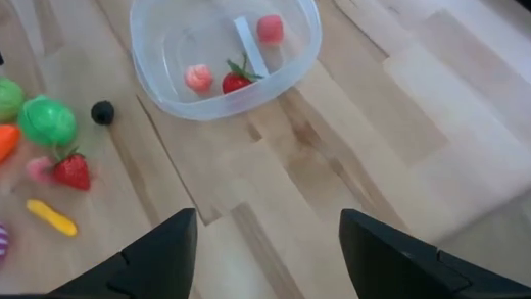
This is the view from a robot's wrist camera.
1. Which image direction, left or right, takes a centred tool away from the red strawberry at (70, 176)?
right
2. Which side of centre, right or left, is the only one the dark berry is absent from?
right
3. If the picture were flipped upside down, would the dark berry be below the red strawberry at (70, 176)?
yes
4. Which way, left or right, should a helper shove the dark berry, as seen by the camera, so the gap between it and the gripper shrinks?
right
